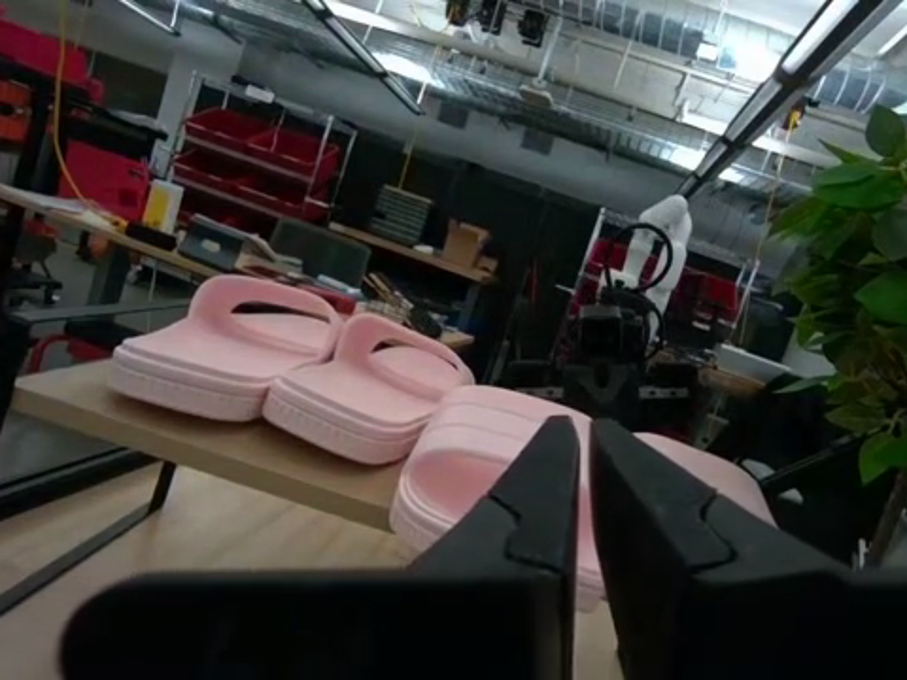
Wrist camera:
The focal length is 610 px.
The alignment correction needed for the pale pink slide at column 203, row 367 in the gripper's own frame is 0.180 m left and 0.063 m down.
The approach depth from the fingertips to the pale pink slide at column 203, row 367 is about 0.198 m.
